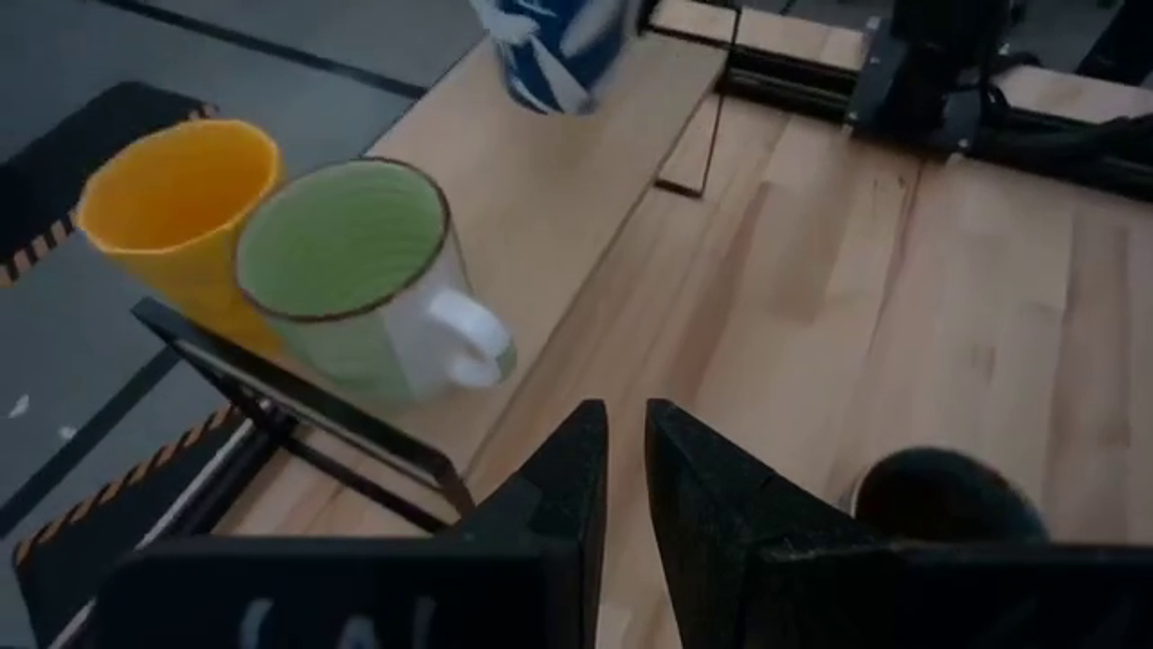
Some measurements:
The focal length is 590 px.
Q: Is the breadth of the green mug at <350, 264> smaller than 0.1 m? Return JSON.
A: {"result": true}
Q: How much does the green mug at <350, 264> measure along its longest side? Report lengths in m. Return JSON.
A: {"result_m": 0.111}
Q: Give an estimate of the distance between the blue mug at <559, 36> and the green mug at <350, 264>. Report lengths in m. Return JSON.
A: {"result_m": 0.161}
